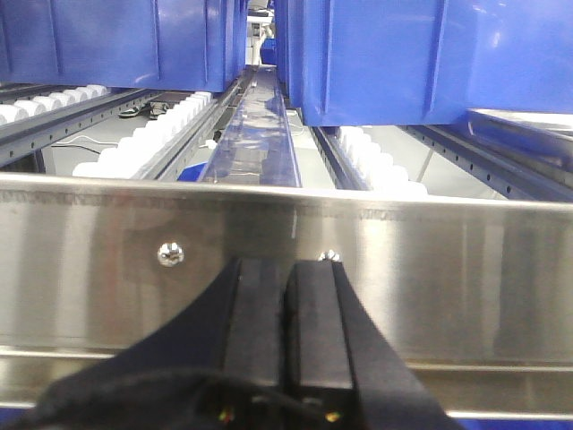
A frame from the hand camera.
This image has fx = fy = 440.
Find the distance between the roller tracks at [171, 125] and the camera.
Answer: 43.1 centimeters
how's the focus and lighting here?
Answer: it's brightly lit in the back, but the gripper up close is dark and blurry.
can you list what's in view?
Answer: dark gripper, metal rails, white rollers, screws, blue panels
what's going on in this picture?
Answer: a dark gripper is in front of a shiny metal rail, with rows of white rollers and blue panels behind it.
